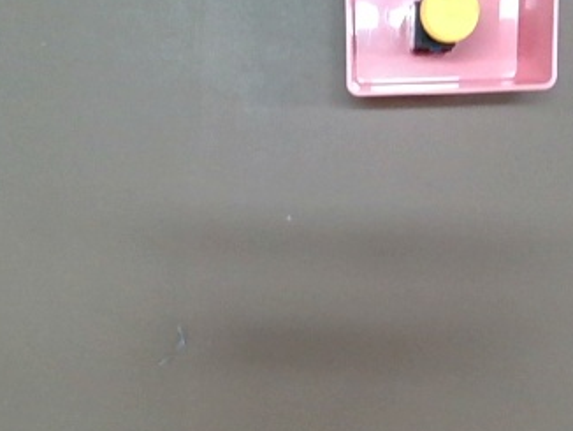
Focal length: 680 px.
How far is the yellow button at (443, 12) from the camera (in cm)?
44.6
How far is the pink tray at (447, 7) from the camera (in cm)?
49.9
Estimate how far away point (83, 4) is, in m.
0.530
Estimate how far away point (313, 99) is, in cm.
54.2
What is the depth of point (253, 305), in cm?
58.0
